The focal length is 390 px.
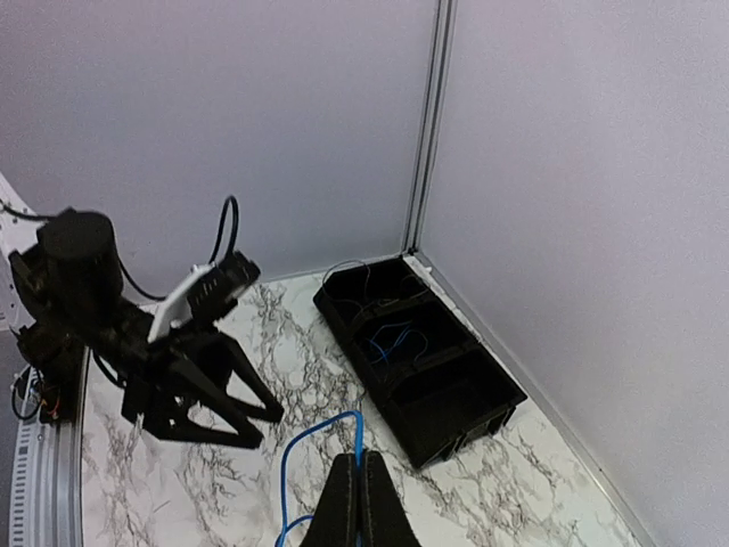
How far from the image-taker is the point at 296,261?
869 mm

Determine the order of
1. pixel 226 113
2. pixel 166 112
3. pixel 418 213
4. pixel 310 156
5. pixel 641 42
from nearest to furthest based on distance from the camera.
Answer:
pixel 641 42, pixel 166 112, pixel 226 113, pixel 310 156, pixel 418 213

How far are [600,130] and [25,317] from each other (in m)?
0.829

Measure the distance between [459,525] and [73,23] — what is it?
0.932m

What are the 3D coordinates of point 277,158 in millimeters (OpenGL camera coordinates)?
(-148, 212, -719)

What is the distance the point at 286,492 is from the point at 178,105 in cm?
62.5

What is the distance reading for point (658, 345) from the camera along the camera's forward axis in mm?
389

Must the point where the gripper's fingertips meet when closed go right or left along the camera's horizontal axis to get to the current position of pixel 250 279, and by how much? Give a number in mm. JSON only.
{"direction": "left", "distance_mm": 75}

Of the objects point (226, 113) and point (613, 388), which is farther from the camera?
point (226, 113)

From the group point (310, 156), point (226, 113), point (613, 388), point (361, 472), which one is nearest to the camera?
point (361, 472)

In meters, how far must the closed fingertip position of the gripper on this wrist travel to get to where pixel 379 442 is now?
0.465

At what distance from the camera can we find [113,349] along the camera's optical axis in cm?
26.5

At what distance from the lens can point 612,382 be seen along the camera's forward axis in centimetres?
46.5

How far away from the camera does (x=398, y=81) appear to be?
715 mm

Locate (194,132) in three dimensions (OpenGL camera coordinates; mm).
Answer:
(-285, 243, -628)

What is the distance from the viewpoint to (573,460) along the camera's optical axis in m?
0.487

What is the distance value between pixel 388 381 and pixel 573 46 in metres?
0.542

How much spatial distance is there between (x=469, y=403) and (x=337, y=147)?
1.744ft

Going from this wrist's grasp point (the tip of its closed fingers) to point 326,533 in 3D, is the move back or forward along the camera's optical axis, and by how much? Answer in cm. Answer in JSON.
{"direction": "back", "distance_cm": 3.4}

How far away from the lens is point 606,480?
0.459 meters

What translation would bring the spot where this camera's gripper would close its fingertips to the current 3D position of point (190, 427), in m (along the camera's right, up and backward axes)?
(-0.120, -0.062, -0.158)

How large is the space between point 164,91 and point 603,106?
0.671 metres

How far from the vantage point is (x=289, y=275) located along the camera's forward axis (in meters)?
0.875

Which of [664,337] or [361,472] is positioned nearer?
[361,472]

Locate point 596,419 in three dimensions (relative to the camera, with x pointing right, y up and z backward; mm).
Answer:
(370, -229, -495)

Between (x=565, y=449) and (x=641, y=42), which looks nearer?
(x=641, y=42)

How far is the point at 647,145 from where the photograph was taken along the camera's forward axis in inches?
14.35
